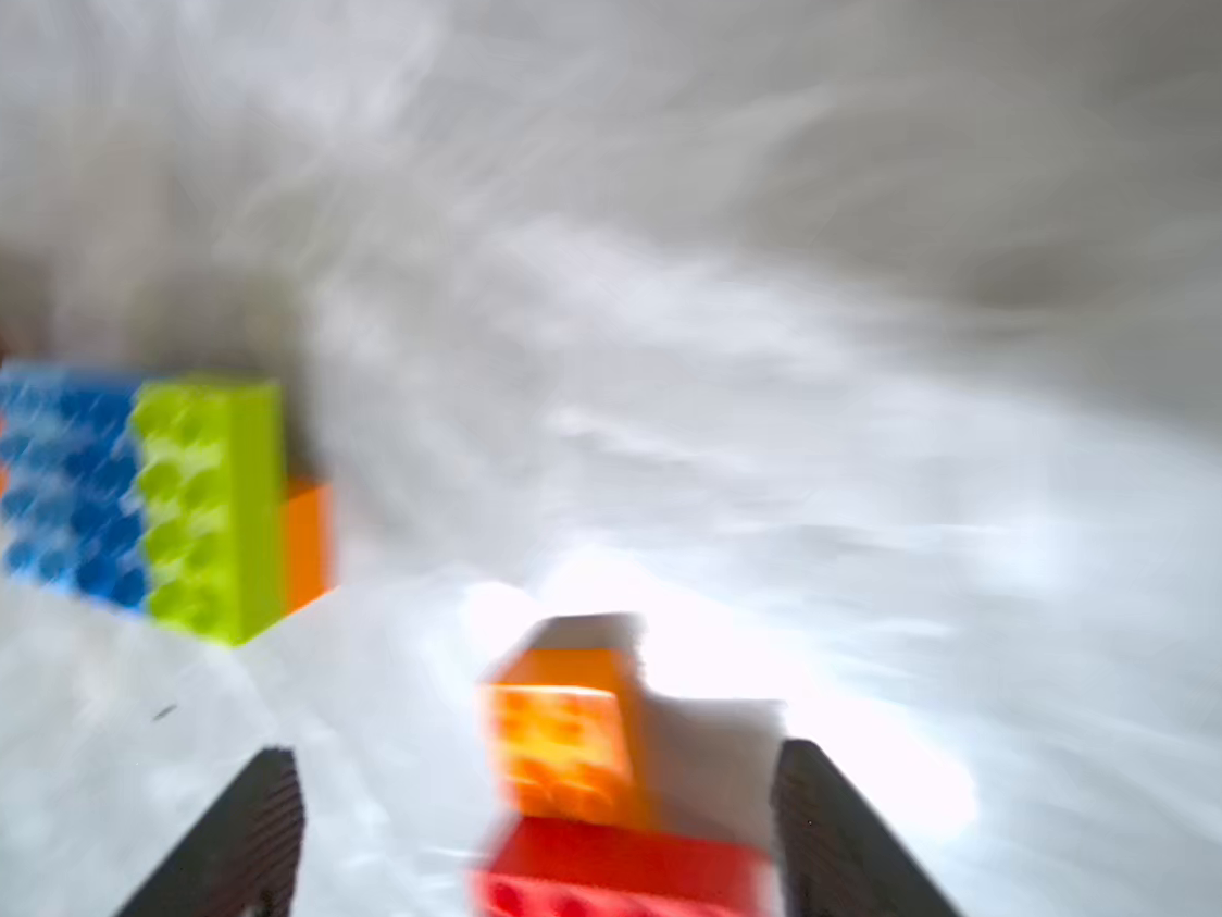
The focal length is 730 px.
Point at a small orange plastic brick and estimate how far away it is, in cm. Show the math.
Position in the image: (563, 699)
Edge pixels: (494, 748), (640, 732)
Apparent size = √((640 − 494)² + (748 − 732)²) = 147 px
Actual size ≈ 3.7 cm
Depth = focal length × actual size ÷ apparent size = 730 × 3.7 ÷ 147 = 18.4 cm
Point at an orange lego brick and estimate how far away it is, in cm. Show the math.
Position in the image: (310, 536)
Edge pixels: (307, 481), (310, 602)
Apparent size = √((310 − 307)² + (602 − 481)²) = 121 px
Actual size ≈ 3.5 cm
Depth = focal length × actual size ÷ apparent size = 730 × 3.5 ÷ 121 = 21.1 cm
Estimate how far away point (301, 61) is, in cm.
20.6
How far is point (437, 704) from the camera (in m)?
0.217
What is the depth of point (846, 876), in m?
0.078
